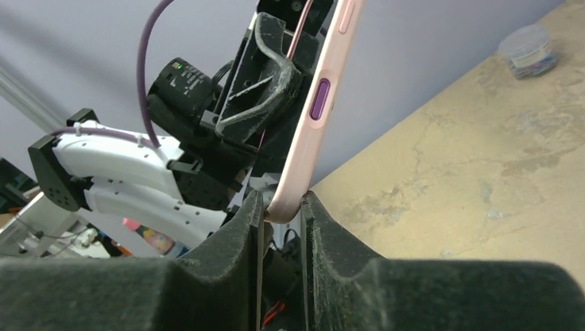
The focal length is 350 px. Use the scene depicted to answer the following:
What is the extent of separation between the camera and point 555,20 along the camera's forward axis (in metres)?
0.561

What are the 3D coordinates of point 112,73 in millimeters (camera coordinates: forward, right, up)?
(660, -351, 179)

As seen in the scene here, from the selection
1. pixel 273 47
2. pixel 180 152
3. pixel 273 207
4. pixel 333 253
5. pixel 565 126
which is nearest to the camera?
pixel 333 253

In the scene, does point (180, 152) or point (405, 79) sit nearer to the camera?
point (180, 152)

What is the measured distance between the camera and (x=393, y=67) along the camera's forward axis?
65.5 centimetres

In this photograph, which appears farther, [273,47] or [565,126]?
[565,126]

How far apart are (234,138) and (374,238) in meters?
0.327

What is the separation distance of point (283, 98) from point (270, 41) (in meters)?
0.082

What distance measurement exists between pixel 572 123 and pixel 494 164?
0.296 ft

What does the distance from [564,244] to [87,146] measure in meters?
0.502

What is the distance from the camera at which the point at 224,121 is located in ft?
0.688

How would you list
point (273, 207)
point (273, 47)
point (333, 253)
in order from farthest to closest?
point (273, 47) → point (273, 207) → point (333, 253)

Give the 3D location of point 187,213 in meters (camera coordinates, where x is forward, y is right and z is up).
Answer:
(0.455, -0.139, -0.064)

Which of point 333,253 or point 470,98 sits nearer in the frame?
point 333,253

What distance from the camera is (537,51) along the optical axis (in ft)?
1.537

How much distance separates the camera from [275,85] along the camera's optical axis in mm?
179

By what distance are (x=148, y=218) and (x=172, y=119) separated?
21.1 cm

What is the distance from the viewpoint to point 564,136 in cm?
38.9

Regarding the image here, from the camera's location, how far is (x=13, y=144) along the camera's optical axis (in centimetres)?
87.5

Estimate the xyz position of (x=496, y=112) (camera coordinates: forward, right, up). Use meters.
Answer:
(0.496, 0.293, 0.077)

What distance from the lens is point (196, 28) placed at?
62.3cm

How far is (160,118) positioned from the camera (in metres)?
0.314
